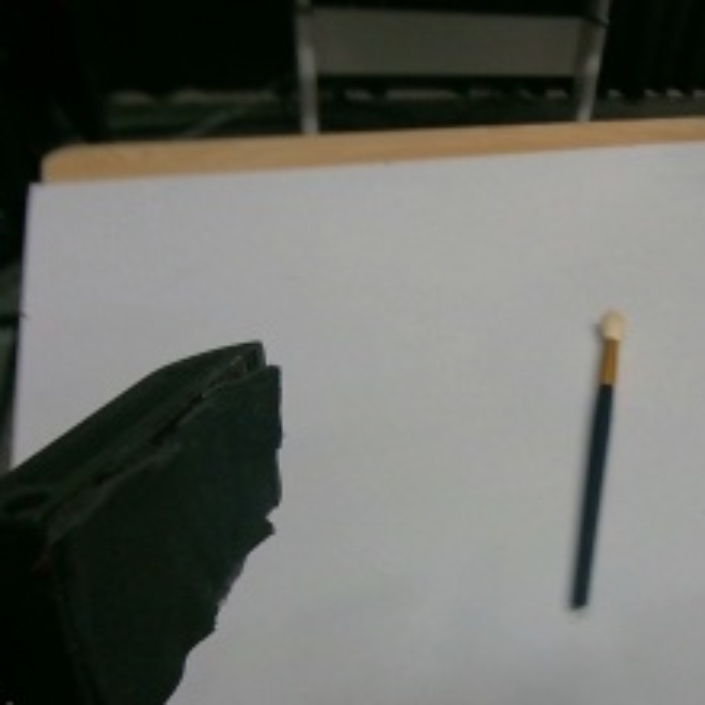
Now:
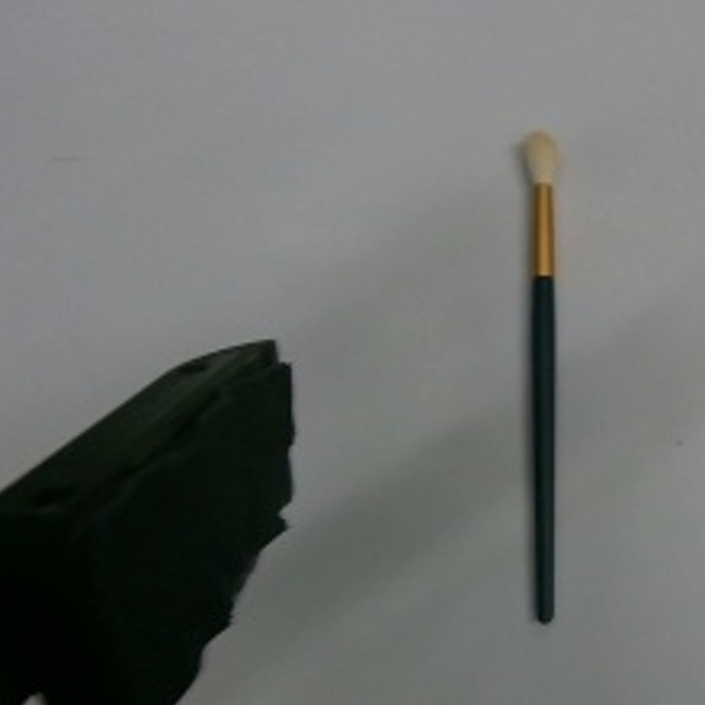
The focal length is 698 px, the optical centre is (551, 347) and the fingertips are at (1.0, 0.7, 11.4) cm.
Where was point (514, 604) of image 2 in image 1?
[550, 599]
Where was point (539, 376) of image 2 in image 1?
[596, 445]
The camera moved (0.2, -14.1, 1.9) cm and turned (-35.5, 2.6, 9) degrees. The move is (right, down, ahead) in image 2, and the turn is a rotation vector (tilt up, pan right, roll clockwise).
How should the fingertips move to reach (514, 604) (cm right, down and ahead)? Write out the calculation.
Same point in image 1: (550, 599)
Lens distortion: small
With the camera's turn undone = (550, 599) rotated by (35.5, -2.6, -9) degrees = (522, 153)
Shift in y = 153 − 604 = -451 px
Pixels from centre = 153 − 347 = -194 px
Depth = (focal length × move down − pixels from centre × move ahead) ÷ shift = (698 × (-14.1) − (-194) × 1.9) ÷ (-451) = (-9841.8 − (-368.6)) ÷ (-451) = -9473.2 ÷ (-451) = 21.0 cm
Right of the camera = (x − centre x) × depth ÷ focal length = (514 − 551) × 21.0 ÷ 698 = -1.1 cm
Down from the camera = (y − centre y) × depth ÷ focal length = (604 − 347) × 21.0 ÷ 698 = 7.7 cm
Offset = (right, down, depth) − fingertips = (-1.1, 7.7, 21.0) − (1.0, 0.7, 11.4) = (-2.1, 7.0, 9.6) cm
If I closed now, would that point be between the fingertips? no
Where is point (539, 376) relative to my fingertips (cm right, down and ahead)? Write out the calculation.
Same point in image 1: (596, 445)
Lens distortion: small
With the camera's turn undone = (596, 445) rotated by (35.5, -2.6, -9) degrees = (546, -21)
Shift in y = -21 − 376 = -397 px
Pixels from centre = -21 − 347 = -368 px
Depth = (focal length × move down − pixels from centre × move ahead) ÷ shift = (698 × (-14.1) − (-368) × 1.9) ÷ (-397) = (-9841.8 − (-699.2)) ÷ (-397) = -9142.6 ÷ (-397) = 23.0 cm
Right of the camera = (x − centre x) × depth ÷ focal length = (539 − 551) × 23.0 ÷ 698 = -0.4 cm
Down from the camera = (y − centre y) × depth ÷ focal length = (376 − 347) × 23.0 ÷ 698 = 1.0 cm
Offset = (right, down, depth) − fingertips = (-0.4, 1.0, 23.0) − (1.0, 0.7, 11.4) = (-1.4, 0.3, 11.6) cm
If I closed now, would that point be between the fingertips? no
